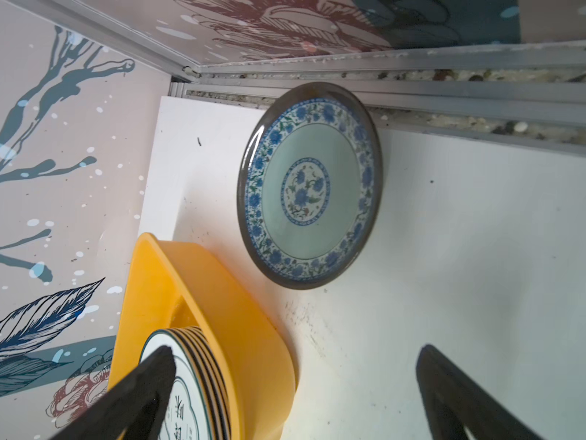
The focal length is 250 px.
Would you say point (517, 31) lies more than 70mm from where the camera is? Reply YES or NO. YES
Depth to the blue-green plate seen at (310, 187), please. [millimetres] Number only. 205
Point (475, 270) to the blue-green plate seen at (310, 187), how far (millimetres)? Number only. 123
Between point (319, 75) and point (482, 235), which is at greater depth? point (319, 75)
distance camera point (533, 269)
[millimetres] Number only. 114
Depth check: which is nearer the camera, point (475, 270) or point (152, 124)? point (475, 270)
What depth does the camera see point (521, 127) at (millimetres)? Number only. 136
